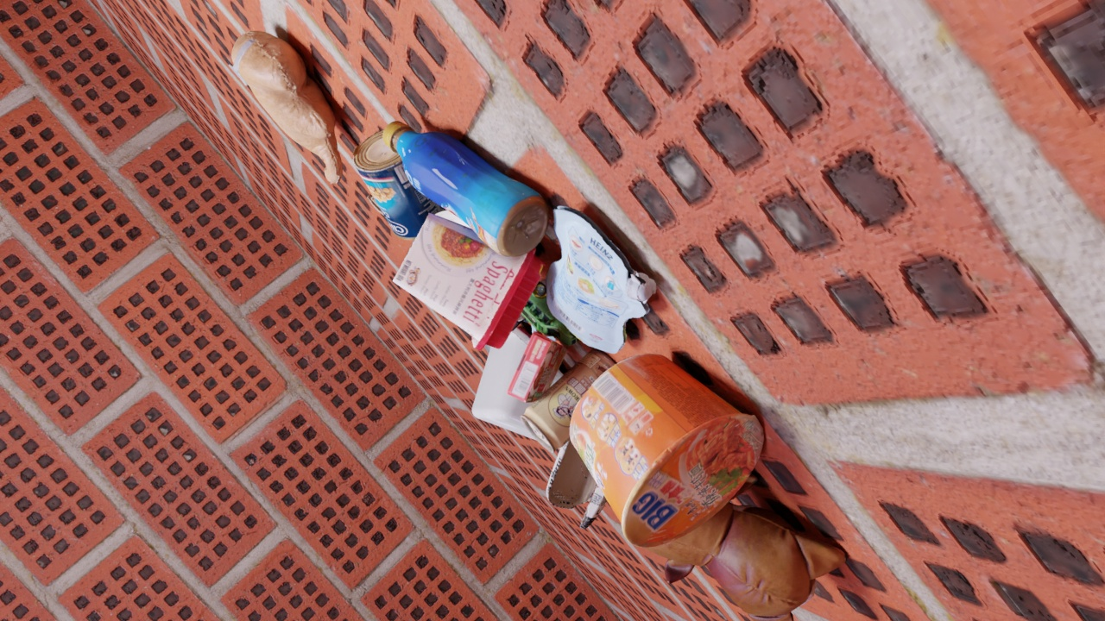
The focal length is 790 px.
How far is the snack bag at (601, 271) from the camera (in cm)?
71.5
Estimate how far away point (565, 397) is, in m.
0.86
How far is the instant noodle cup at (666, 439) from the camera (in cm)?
70.6
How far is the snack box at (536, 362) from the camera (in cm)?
92.3
